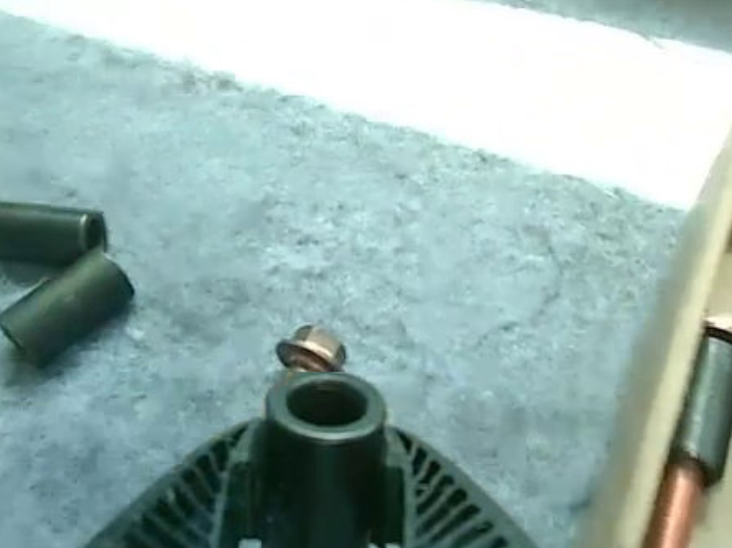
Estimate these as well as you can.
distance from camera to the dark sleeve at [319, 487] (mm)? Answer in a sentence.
The camera is separated from the dark sleeve at [319, 487] by 110 millimeters.
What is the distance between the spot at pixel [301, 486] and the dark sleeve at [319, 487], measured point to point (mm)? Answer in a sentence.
A string stretched from the spot at pixel [301, 486] to the dark sleeve at [319, 487] would measure 3 millimeters.
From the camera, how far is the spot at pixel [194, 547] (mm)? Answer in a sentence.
Along the camera's viewing axis, the spot at pixel [194, 547] is 94 millimeters out.
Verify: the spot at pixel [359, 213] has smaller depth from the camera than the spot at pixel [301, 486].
nope
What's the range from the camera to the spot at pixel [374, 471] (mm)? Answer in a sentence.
The z-distance from the camera to the spot at pixel [374, 471] is 113 millimeters.
